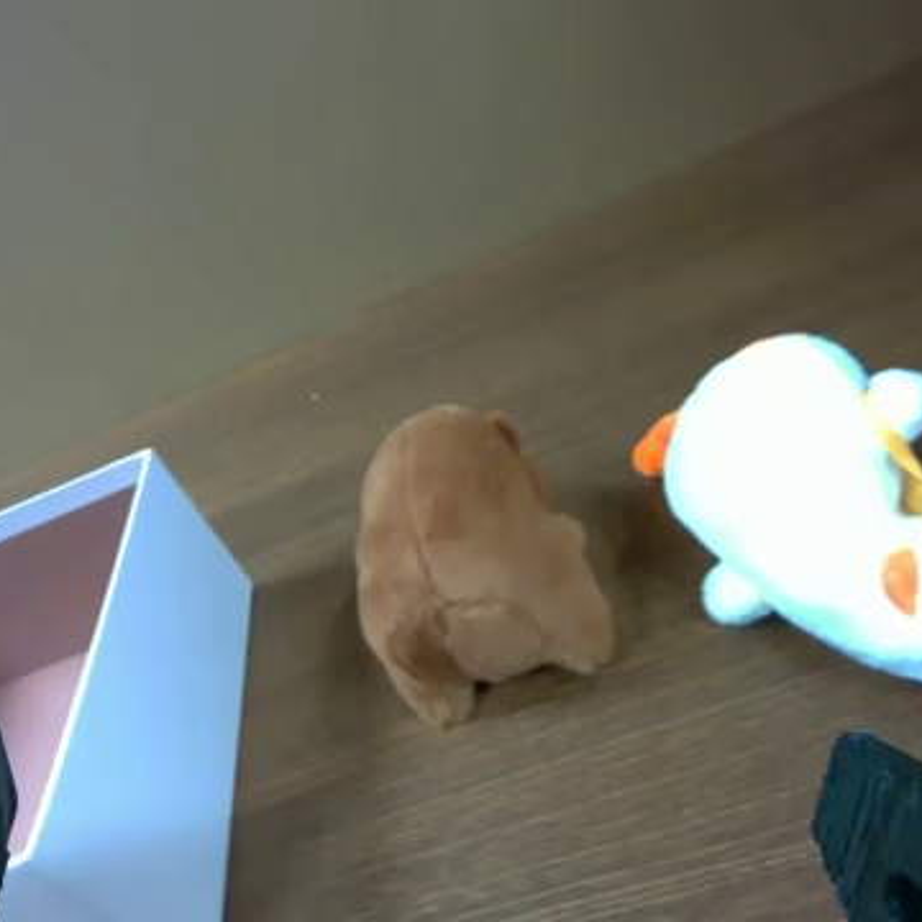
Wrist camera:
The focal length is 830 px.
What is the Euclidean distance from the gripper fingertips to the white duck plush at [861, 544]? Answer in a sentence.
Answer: The separation between the fingertips and the white duck plush at [861, 544] measures 19.0 cm.
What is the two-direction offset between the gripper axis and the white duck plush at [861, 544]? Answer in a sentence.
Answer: The sideways and vertical offset from the gripper's axis to the white duck plush at [861, 544] is 12.3 cm right and 5.0 cm down.
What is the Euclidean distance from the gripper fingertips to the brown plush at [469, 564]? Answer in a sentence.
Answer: The separation between the fingertips and the brown plush at [469, 564] measures 16.6 cm.
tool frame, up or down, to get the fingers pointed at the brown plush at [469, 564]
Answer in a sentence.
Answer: To aim directly at the brown plush at [469, 564], the end effector must shift, in its own frame, down.
